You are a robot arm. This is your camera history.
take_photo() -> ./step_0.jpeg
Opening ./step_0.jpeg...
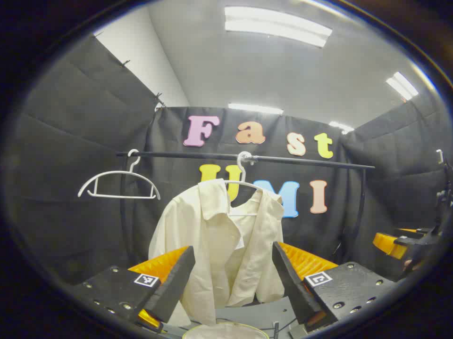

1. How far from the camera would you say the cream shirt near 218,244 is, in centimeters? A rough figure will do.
35cm
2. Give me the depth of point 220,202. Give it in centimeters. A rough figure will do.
33cm
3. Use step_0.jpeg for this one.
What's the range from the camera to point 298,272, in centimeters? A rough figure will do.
8cm
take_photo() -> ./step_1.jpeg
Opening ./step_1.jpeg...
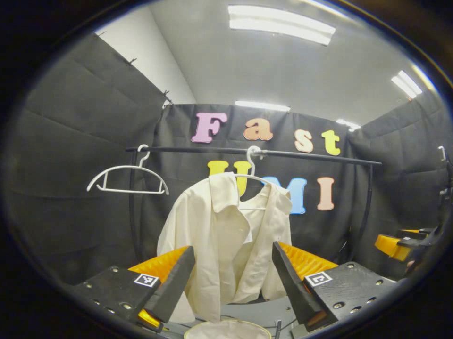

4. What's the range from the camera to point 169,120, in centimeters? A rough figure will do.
137cm
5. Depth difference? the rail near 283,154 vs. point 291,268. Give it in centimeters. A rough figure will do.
35cm
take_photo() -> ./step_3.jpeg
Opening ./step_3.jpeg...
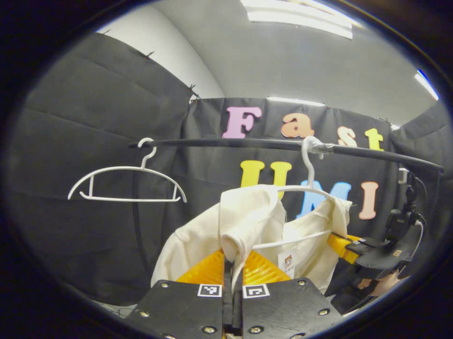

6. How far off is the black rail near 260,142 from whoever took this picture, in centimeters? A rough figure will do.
28cm
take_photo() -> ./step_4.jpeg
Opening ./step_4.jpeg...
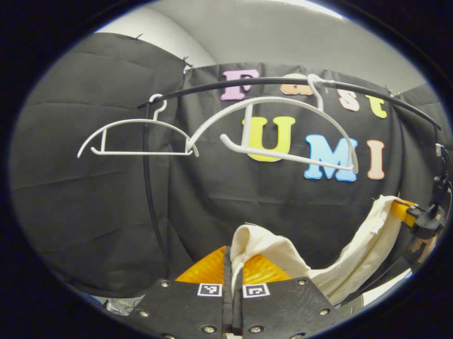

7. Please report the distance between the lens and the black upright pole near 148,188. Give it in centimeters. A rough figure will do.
47cm
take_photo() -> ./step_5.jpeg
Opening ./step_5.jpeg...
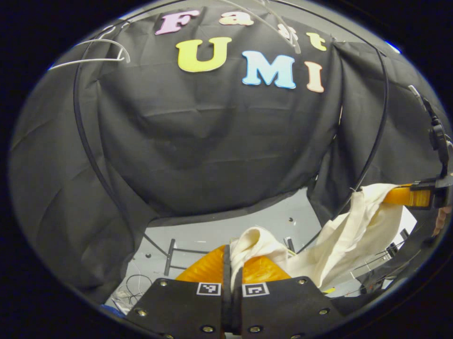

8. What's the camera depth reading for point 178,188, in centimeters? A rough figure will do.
99cm
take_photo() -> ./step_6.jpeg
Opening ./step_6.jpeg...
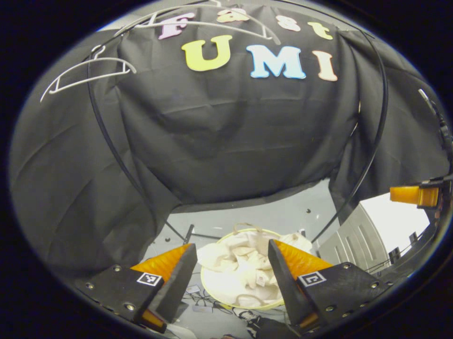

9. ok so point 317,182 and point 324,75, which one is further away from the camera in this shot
point 317,182
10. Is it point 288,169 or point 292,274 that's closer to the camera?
point 292,274
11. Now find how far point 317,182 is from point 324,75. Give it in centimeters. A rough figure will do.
112cm
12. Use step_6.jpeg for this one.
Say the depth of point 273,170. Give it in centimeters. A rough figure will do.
112cm
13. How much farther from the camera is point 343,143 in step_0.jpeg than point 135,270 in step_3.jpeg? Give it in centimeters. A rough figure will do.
21cm
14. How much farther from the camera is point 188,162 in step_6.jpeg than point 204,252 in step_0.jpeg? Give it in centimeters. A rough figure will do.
72cm
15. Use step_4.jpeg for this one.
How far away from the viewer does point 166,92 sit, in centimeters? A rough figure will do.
99cm
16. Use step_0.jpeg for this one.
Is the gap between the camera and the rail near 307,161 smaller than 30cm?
nope
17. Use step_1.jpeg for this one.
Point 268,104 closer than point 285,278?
nope
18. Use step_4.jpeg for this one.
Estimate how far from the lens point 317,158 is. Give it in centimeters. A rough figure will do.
82cm
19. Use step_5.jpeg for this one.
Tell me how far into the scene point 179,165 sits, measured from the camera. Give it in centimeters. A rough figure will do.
91cm
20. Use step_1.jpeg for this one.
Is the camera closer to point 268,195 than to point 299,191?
yep
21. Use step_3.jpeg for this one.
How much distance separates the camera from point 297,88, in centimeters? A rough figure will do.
205cm
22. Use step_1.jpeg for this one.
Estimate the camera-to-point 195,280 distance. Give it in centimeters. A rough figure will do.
28cm
